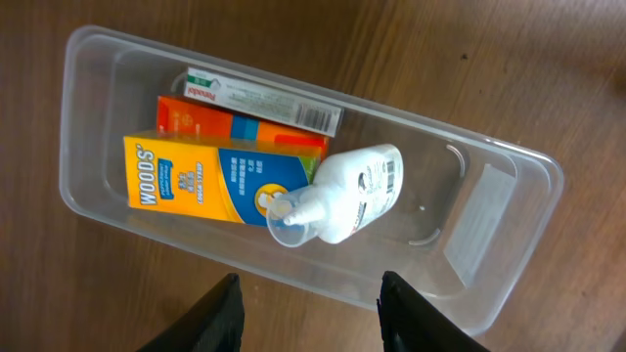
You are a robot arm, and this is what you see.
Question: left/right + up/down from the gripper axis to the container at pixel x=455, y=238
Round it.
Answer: The sideways and vertical offset from the gripper's axis to the container at pixel x=455, y=238 is 13 centimeters right and 10 centimeters down.

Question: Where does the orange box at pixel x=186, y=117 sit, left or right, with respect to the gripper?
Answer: I'd say left.

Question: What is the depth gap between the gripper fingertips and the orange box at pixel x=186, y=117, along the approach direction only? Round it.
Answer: That'd be 18 centimeters.

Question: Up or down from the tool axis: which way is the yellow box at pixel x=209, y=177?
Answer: In the gripper's own frame, pointing straight at the yellow box at pixel x=209, y=177 requires the gripper to move down.

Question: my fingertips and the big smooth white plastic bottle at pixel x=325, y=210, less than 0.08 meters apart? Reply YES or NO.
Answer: NO

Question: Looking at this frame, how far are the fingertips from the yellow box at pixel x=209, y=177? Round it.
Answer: It measures 16 centimeters.

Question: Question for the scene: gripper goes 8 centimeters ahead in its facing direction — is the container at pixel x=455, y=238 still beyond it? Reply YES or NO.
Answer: YES

